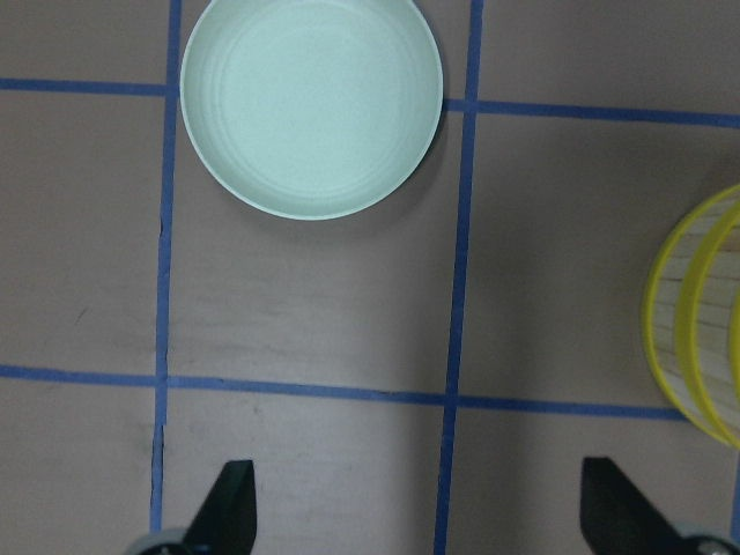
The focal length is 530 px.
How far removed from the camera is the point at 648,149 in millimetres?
425

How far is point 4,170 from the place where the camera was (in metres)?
0.445

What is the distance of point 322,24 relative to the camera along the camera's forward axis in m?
0.426

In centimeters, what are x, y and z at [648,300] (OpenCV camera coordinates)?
(21.4, 1.8, 41.8)

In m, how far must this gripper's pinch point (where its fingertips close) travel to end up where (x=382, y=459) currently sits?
0.300

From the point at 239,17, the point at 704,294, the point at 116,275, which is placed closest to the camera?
the point at 704,294

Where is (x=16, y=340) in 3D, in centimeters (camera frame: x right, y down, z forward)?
(-30.4, 5.4, 45.2)

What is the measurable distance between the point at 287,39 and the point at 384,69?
0.081m

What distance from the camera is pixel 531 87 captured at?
0.426 meters

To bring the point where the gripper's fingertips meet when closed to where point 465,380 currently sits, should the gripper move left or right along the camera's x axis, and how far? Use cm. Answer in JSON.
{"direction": "right", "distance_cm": 6.2}

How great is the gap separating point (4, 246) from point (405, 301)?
1.116 ft

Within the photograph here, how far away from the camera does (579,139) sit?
0.426 m

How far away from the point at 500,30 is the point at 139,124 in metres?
0.301

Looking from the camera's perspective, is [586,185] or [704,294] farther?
[586,185]

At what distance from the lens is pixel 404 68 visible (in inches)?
16.65

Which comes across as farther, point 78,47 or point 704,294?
point 78,47

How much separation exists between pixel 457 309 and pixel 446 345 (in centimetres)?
3.1

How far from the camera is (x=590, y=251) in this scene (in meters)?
0.431

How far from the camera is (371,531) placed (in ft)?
1.474

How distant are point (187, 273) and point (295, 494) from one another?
206 millimetres

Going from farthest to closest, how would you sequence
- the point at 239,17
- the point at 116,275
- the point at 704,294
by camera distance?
the point at 116,275
the point at 239,17
the point at 704,294

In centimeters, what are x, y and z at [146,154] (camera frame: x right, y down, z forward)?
(-18.8, -10.1, 44.0)

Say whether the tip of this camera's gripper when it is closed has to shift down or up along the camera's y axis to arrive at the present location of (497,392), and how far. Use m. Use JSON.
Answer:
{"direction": "down", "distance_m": 0.037}

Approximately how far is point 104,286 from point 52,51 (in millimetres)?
198

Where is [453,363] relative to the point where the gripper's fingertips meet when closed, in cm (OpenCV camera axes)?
(5.3, 1.3, 27.9)

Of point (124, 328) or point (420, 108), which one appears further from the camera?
point (124, 328)

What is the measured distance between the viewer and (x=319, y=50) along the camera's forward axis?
42.8cm
